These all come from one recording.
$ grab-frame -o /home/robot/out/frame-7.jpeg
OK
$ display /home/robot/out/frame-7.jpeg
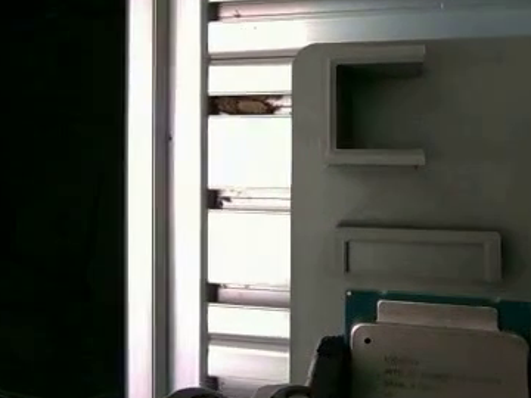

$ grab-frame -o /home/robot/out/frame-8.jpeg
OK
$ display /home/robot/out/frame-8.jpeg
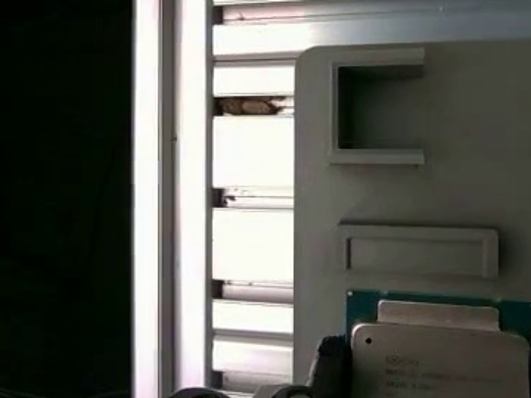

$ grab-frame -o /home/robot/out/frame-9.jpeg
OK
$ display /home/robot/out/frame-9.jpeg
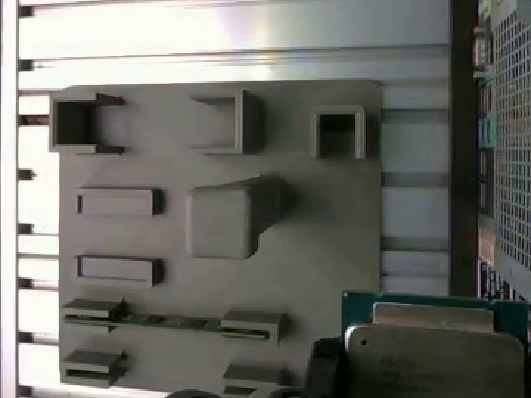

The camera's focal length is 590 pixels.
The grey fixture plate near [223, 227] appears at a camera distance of 0.242 m.
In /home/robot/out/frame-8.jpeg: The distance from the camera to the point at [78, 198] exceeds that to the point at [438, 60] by 0.825 m.
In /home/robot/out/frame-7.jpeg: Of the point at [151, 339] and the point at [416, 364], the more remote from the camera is the point at [151, 339].
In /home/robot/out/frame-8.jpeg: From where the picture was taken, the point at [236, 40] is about 0.242 m away.
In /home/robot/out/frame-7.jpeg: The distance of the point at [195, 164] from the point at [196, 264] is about 0.041 m.
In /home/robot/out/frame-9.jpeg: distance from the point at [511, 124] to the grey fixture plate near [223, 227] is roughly 0.140 m
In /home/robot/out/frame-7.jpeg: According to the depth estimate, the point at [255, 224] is 0.240 m from the camera.
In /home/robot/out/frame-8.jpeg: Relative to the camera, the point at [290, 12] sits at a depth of 0.238 m.
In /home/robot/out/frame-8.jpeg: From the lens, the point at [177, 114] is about 0.248 m away.
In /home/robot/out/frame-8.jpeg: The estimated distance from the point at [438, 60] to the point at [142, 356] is 0.173 m.
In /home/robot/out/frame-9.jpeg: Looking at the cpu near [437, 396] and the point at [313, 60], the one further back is the point at [313, 60].
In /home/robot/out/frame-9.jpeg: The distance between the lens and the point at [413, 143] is 0.362 m.
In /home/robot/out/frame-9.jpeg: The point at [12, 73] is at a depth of 0.403 m.
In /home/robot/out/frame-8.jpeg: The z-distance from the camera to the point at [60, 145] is 1.048 m.
